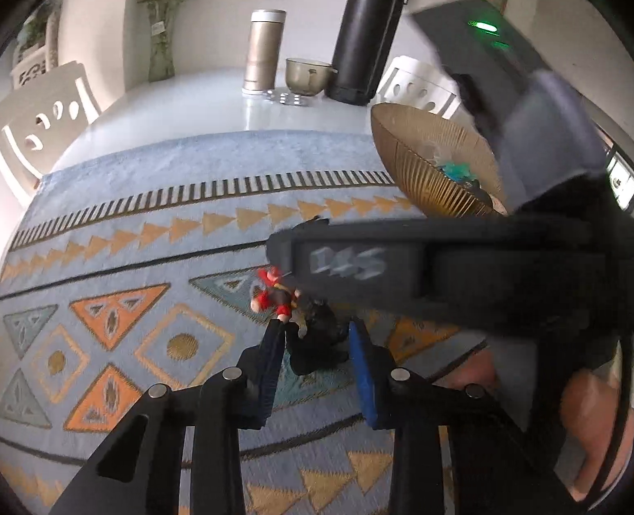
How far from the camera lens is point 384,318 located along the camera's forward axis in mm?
155

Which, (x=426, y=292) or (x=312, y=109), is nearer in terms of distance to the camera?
(x=426, y=292)

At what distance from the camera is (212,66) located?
1.973 feet

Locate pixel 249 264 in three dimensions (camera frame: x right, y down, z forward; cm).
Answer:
(-4.4, 0.5, 16.1)

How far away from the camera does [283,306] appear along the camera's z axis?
0.133m

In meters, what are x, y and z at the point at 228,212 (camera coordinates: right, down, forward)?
(-0.070, -0.036, 0.188)

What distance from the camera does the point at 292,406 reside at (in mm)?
110

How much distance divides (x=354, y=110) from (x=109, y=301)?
1.693ft

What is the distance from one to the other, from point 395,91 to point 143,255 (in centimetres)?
90.9

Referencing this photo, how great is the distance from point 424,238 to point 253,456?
4.71 inches

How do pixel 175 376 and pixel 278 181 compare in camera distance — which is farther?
pixel 278 181

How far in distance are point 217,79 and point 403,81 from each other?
0.608m

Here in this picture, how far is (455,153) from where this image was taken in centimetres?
30.9

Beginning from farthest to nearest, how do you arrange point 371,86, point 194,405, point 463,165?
1. point 371,86
2. point 463,165
3. point 194,405

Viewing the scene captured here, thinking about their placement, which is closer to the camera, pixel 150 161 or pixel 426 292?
pixel 426 292

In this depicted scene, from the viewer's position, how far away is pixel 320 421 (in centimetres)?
10.7

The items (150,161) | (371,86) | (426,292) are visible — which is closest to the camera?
(426,292)

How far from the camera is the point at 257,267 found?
0.529 ft

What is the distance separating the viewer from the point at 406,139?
0.955 feet

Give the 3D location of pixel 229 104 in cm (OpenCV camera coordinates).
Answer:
(-15.3, -27.0, 36.4)

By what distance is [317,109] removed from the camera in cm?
40.2

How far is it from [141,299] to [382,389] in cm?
14.2

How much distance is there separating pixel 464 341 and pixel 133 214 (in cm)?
27.9
